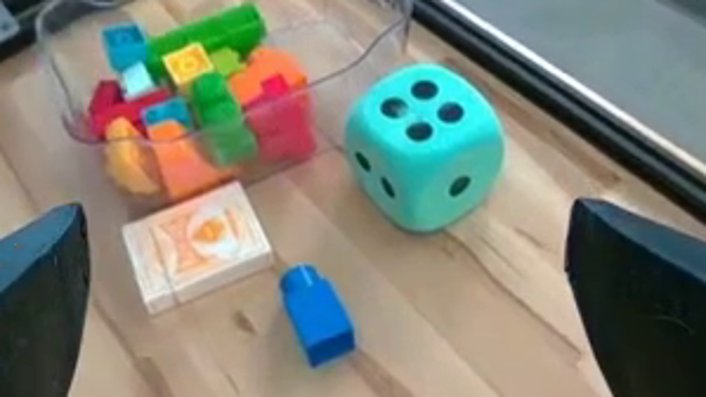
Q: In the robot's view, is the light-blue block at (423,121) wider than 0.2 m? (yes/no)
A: no
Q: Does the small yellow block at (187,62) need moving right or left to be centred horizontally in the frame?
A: right
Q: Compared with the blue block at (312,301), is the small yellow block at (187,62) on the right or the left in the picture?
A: left
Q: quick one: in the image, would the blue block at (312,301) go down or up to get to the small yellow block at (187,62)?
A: up
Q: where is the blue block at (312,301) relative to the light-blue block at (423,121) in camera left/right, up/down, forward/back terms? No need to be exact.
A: left by 0.07 m, down by 0.11 m, back by 0.02 m
